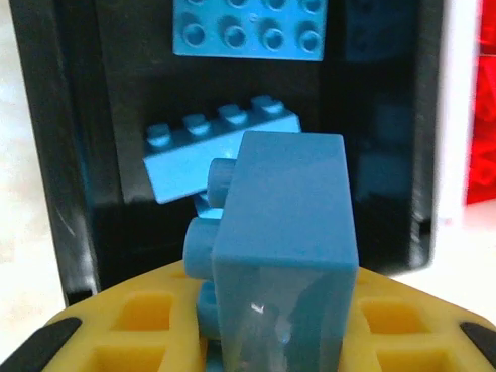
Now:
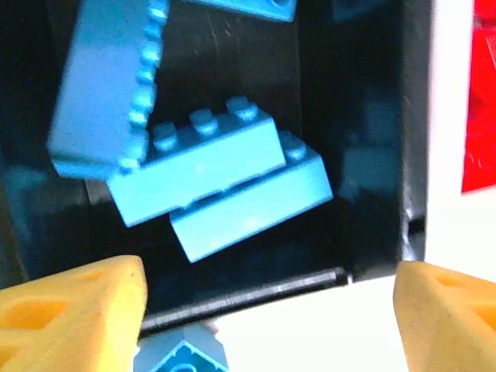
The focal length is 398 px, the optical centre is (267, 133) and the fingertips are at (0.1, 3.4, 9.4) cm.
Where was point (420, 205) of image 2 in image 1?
[428, 209]
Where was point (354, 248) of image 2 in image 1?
[365, 248]
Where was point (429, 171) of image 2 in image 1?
[436, 182]
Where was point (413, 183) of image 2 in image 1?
[423, 190]
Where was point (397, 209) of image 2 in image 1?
[408, 210]
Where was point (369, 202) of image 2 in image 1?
[380, 204]
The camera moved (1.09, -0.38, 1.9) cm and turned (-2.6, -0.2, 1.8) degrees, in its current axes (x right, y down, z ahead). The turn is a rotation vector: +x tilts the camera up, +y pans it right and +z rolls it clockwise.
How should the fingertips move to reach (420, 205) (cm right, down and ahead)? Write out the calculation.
Match in image 1: (428, 209)
Lens distortion: small
With the camera's turn undone = (428, 209) rotated by (2.6, 0.2, -1.8) degrees = (430, 185)
Shift in y = 185 - 205 = -20 px
Pixels from centre = 185 - 133 = 52 px
Depth = (focal length * move down - pixels from centre * move ahead) / shift = (398 * (-0.38) - 52 * 1.9) / (-20) = (-151.24 - 98.8) / (-20) = -250.04 / (-20) = 12.5 cm
Right of the camera = (x - centre x) * depth / focal length = (420 - 267) * 12.5 / 398 = 4.8 cm
Down from the camera = (y - centre y) * depth / focal length = (205 - 133) * 12.5 / 398 = 2.3 cm
From the fingertips = (right, down, depth) - fingertips = (4.8, 2.3, 12.5) - (0.1, 3.4, 9.4) = (4.7, -1.1, 3.1) cm
Between the fingers? no
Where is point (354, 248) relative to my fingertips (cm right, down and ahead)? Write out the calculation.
Match in image 1: (365, 248)
Lens distortion: small
With the camera's turn undone = (365, 248) rotated by (2.6, 0.2, -1.8) degrees = (369, 226)
Shift in y = 226 - 248 = -22 px
Pixels from centre = 226 - 133 = 93 px
Depth = (focal length * move down - pixels from centre * move ahead) / shift = (398 * (-0.38) - 93 * 1.9) / (-22) = (-151.24 - 176.7) / (-22) = -327.94 / (-22) = 14.9 cm
Right of the camera = (x - centre x) * depth / focal length = (354 - 267) * 14.9 / 398 = 3.3 cm
Down from the camera = (y - centre y) * depth / focal length = (248 - 133) * 14.9 / 398 = 4.3 cm
From the fingertips = (right, down, depth) - fingertips = (3.3, 4.3, 14.9) - (0.1, 3.4, 9.4) = (3.2, 0.9, 5.5) cm
Between the fingers? no
